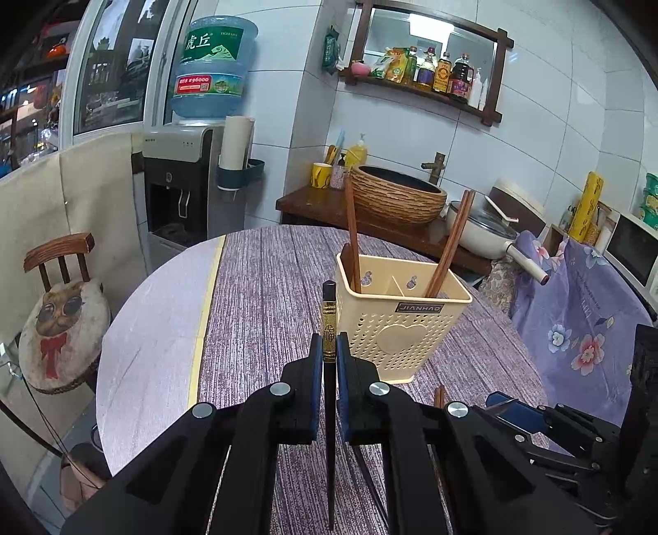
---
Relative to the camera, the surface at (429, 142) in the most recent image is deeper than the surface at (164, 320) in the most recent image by 65.6cm.
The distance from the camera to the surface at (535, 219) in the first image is 76.2cm.
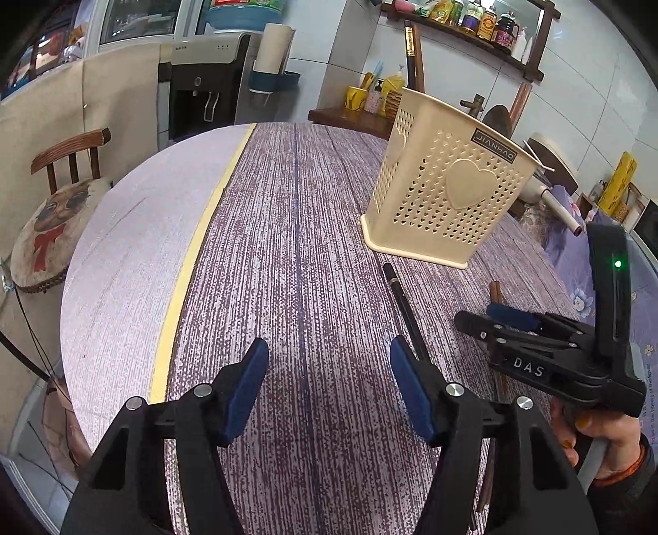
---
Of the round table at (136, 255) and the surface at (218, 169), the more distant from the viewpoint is the surface at (218, 169).
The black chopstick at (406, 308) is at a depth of 19.3cm.
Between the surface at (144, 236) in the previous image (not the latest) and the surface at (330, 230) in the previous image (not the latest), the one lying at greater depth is the surface at (144, 236) in the previous image (not the latest).
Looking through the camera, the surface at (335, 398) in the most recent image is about 13.8cm away.
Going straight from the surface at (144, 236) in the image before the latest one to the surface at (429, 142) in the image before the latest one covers 127.2cm.
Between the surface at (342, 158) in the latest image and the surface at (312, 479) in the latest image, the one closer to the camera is the surface at (312, 479) in the latest image.
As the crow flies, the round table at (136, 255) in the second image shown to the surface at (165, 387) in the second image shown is 11.8cm.
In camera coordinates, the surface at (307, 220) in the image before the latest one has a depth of 87.6cm.
